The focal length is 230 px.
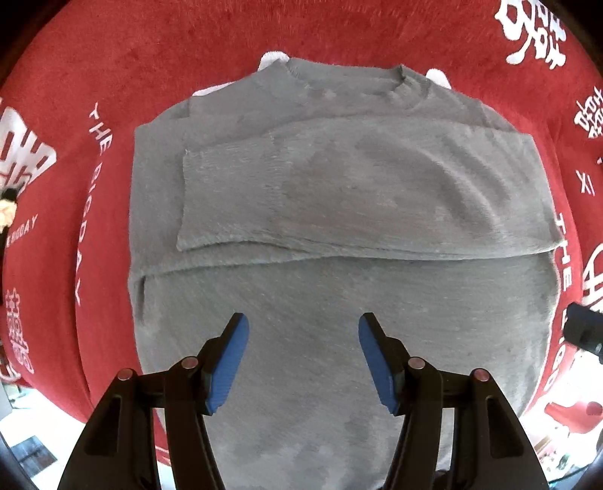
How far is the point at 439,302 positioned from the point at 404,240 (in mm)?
56

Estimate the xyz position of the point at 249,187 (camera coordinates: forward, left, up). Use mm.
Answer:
(168, 41, 53)

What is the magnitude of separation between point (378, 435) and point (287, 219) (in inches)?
7.79

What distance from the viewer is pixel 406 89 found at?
18.0cm

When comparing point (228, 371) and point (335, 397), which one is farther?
point (335, 397)

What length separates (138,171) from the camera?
176mm

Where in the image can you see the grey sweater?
[339, 234]

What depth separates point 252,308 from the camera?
16.1cm

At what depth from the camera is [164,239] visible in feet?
0.54

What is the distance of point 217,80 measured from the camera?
19.8 centimetres

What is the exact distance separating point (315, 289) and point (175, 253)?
0.11 metres

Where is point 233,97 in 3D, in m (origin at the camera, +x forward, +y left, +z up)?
(0.185, 0.070, 0.161)

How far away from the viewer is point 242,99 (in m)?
0.18

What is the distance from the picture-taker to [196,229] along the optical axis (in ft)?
0.53

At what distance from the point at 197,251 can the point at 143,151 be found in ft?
0.44

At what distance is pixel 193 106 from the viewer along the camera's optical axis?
0.19 m

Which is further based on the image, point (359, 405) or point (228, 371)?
point (359, 405)
